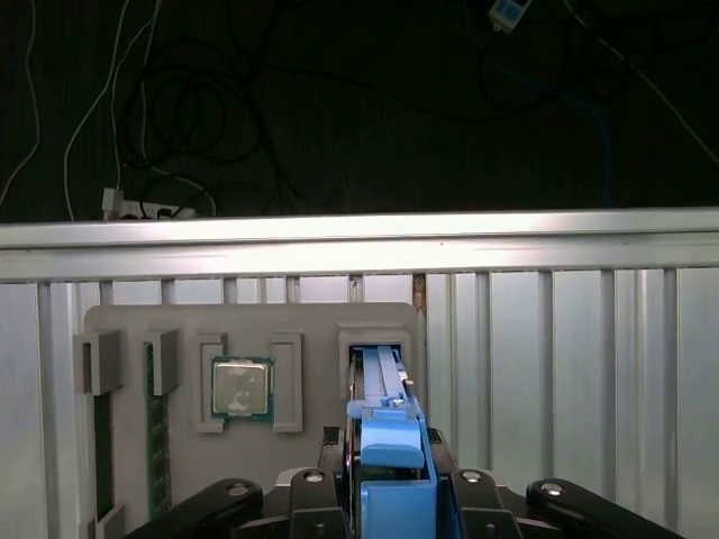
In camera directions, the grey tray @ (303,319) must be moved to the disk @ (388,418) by 4.3 cm to the right, 1.4 cm down and 14.5 cm back.
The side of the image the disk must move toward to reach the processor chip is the left.
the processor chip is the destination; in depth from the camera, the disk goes farther
